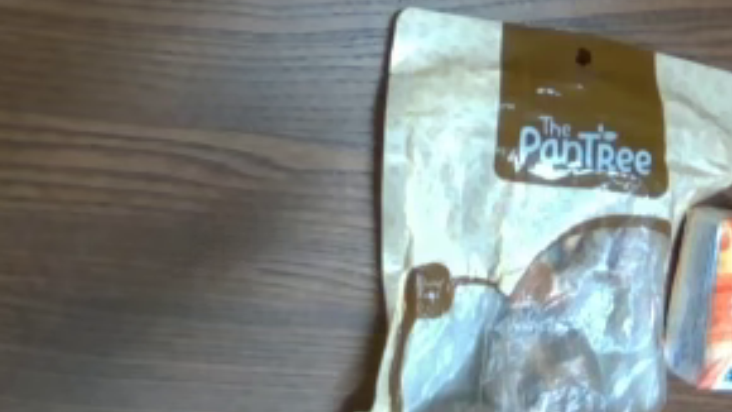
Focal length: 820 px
Measured in 3D, the distance from the point at x=352, y=211 to the point at x=195, y=36 is 3.7 in.
Comparing how far the point at x=700, y=390 and the point at x=195, y=36 are from the camera, the nearer is the point at x=195, y=36.
The camera sees the point at x=352, y=211 at a depth of 13.5 in.
The distance from the point at x=437, y=18 to the point at x=700, y=390 is 8.2 in.
The distance of the point at x=127, y=291 from the point at x=203, y=36 is about 4.3 in.
